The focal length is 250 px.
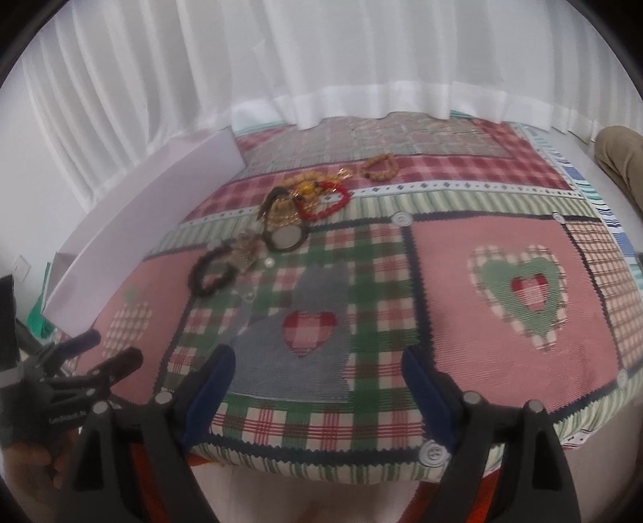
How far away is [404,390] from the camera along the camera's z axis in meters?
0.160

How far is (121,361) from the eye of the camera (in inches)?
5.07

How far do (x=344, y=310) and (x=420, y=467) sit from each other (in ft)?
0.477

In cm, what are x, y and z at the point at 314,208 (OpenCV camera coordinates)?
(-0.4, -8.8, 30.8)

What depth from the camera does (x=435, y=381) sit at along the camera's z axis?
0.263 ft

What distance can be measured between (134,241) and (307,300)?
1.059 feet

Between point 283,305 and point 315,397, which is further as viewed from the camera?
point 283,305

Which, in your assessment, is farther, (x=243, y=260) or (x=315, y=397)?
(x=243, y=260)

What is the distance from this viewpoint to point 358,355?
0.186m

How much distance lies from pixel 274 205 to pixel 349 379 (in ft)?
0.774

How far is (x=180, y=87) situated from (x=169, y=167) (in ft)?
1.434

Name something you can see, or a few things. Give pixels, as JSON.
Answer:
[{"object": "small bead ring", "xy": [378, 167]}, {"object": "red bracelet", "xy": [326, 203]}]

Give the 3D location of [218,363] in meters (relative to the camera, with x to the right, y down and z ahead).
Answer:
(-0.041, 0.036, 0.093)

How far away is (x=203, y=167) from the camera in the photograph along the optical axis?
37.7cm

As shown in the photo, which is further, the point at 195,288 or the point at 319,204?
the point at 319,204

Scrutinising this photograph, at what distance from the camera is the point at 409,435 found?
137mm

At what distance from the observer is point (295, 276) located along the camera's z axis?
24.8cm

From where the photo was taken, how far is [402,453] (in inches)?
5.08
